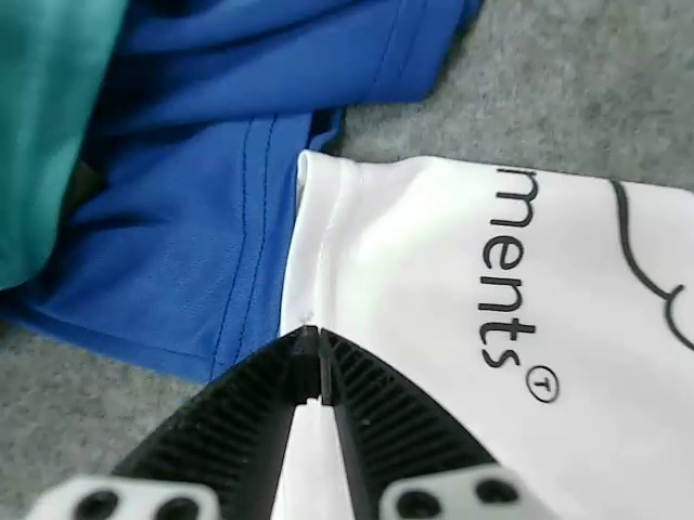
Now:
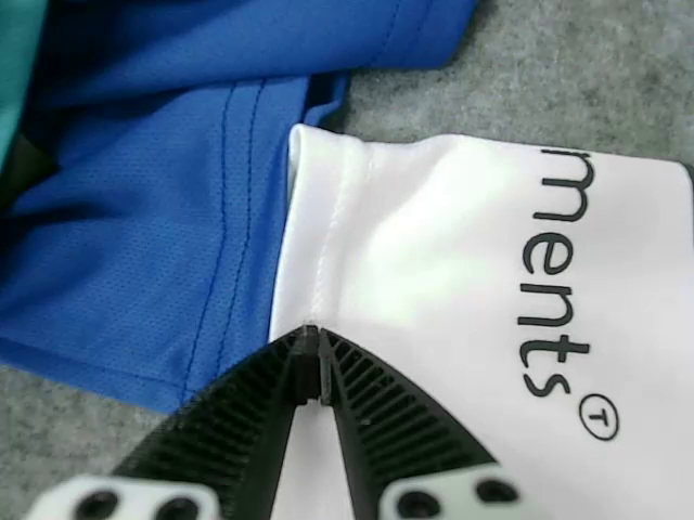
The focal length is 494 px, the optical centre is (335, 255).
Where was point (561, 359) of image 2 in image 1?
[512, 337]
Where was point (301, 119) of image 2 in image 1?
[307, 146]
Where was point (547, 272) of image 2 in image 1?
[502, 267]
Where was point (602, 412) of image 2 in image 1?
[545, 380]
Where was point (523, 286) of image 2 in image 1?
[482, 279]
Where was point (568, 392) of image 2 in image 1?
[518, 364]
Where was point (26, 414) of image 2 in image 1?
[83, 384]
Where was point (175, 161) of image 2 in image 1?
[205, 180]
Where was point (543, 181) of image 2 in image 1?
[497, 194]
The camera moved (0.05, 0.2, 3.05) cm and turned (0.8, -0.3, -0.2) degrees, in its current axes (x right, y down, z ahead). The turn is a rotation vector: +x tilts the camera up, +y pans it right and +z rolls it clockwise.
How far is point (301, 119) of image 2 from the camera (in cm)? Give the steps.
In image 1: (307, 146)
Lens distortion: small
Corrected for the turn = (307, 146) rotated by (-0.8, 0.3, 0.2) degrees = (310, 153)
Shift in y = 153 − 119 = 34 px
Pixels from centre = 153 − 255 = -102 px
Depth = (focal length × move down − pixels from centre × move ahead) / shift = (494 × 0.2 − (-102) × 3.05) / 34 = (98.8 − (-311.1)) / 34 = 409.9 / 34 = 12.1 cm
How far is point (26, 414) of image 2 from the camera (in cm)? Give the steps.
In image 1: (83, 384)
Lens distortion: small
Corrected for the turn = (83, 384) rotated by (-0.8, 0.3, 0.2) degrees = (85, 390)
Shift in x = 85 − 26 = 59 px
Pixels from centre = 85 − 335 = -250 px
Depth = (focal length × move right − pixels from centre × move ahead) / shift = (494 × 0.05 − (-250) × 3.05) / 59 = (24.7 − (-762.5)) / 59 = 787.2 / 59 = 13.3 cm
